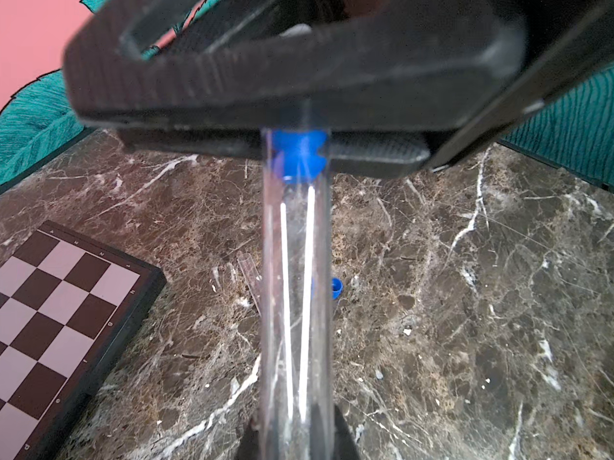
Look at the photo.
> How much distance separates the camera from the spot at column 51, row 289?
1) 59 mm
2) 101 mm
3) 294 mm
4) 173 mm
3)
> How far into the scene is the spot at column 216, row 312, counting from the camera?
1) 327 mm
2) 673 mm
1)
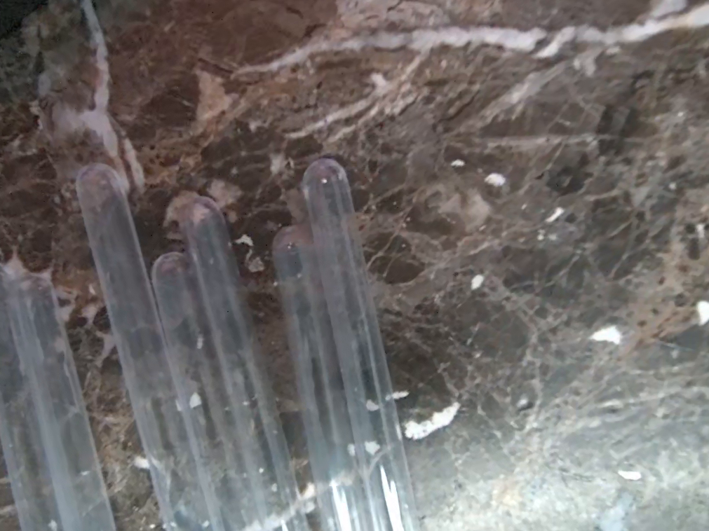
> How much distance separates the camera from the spot at column 615, row 284?
1) 278 mm
2) 1125 mm
3) 138 mm
4) 559 mm
3)
> How far into the scene is the spot at column 57, row 211, counting from the camera?
1) 167 mm
2) 257 mm
3) 70 mm
4) 108 mm
1)
